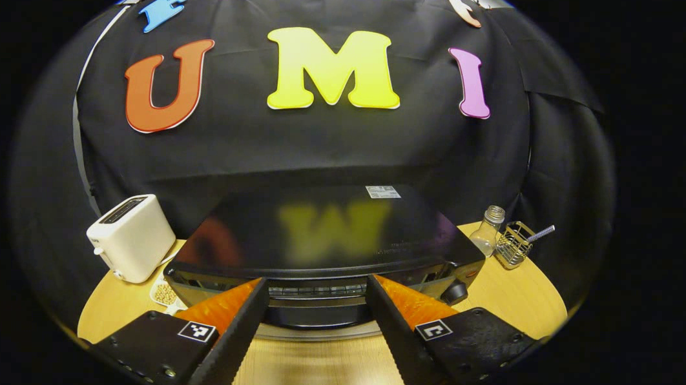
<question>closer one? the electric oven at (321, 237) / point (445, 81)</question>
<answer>electric oven at (321, 237)</answer>
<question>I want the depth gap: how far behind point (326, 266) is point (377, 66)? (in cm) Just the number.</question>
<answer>28.1</answer>
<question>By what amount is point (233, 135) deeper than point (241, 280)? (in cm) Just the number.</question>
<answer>28.8</answer>
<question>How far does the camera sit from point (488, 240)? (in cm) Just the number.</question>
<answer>28.1</answer>
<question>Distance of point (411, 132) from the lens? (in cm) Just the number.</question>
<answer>50.3</answer>
